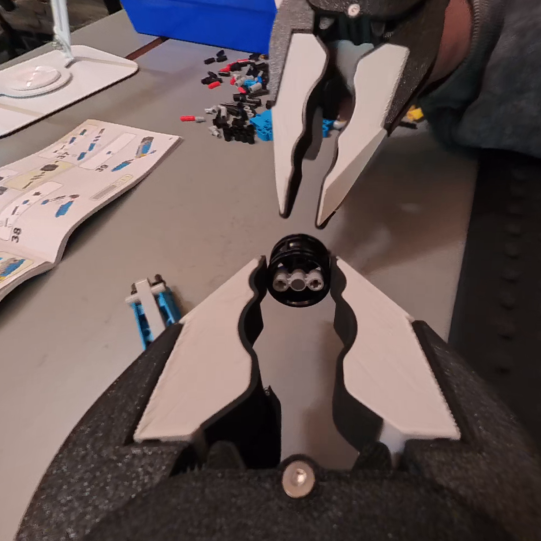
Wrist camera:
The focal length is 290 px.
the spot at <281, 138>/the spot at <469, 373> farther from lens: the spot at <281, 138>
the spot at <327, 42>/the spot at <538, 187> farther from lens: the spot at <538, 187>
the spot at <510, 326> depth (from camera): 16 centimetres
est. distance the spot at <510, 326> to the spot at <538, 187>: 14 centimetres
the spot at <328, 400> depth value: 17 centimetres
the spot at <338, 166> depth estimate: 17 centimetres
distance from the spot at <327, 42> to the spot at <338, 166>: 8 centimetres
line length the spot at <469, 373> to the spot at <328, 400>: 11 centimetres
